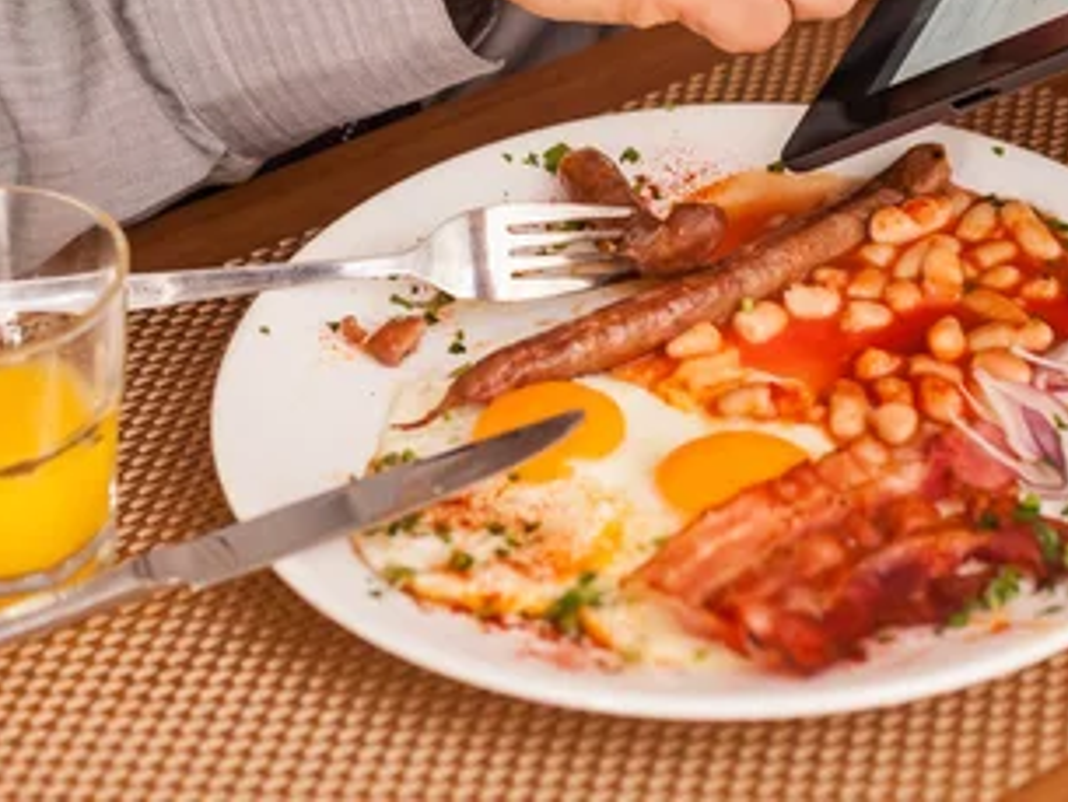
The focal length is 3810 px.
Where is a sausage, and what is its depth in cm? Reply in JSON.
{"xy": [698, 292], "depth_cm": 94.7}
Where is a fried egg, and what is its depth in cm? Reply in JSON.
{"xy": [572, 506], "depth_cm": 89.0}
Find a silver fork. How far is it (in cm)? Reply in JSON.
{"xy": [439, 260], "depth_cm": 97.3}
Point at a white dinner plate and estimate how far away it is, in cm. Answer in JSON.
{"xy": [348, 408], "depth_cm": 92.9}
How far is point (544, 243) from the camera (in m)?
0.978
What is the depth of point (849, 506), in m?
0.883
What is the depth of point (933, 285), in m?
0.963
